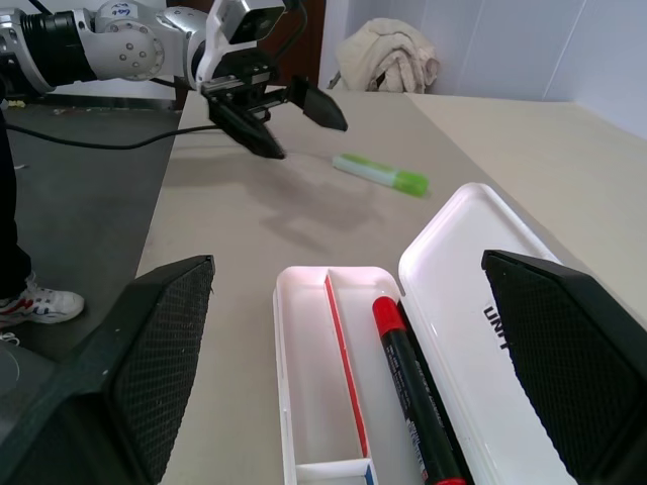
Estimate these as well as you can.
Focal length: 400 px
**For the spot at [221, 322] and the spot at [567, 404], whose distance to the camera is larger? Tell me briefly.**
It would be the spot at [221, 322].

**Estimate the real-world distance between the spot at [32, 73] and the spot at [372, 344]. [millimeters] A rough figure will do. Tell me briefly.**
Looks like 355 mm.

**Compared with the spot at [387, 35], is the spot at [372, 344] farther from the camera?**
Nope.

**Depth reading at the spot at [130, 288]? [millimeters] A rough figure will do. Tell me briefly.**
I'd say 73 mm.

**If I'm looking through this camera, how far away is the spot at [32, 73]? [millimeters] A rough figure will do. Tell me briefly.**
I'd say 331 mm.

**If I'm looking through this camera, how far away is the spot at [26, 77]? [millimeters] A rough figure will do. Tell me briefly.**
Depth: 332 mm.

